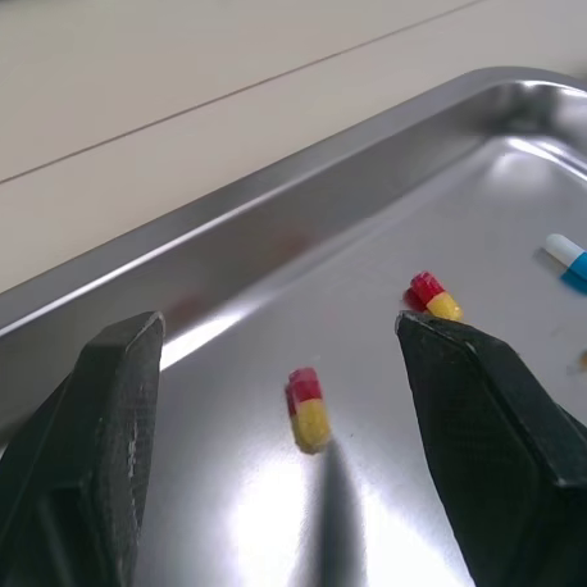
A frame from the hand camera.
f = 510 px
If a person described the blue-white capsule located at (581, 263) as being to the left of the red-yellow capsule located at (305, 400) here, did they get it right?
No
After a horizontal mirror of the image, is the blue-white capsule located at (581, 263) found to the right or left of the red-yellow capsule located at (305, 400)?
Left
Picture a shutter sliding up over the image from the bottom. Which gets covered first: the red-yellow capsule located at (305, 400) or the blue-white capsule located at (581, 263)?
The red-yellow capsule
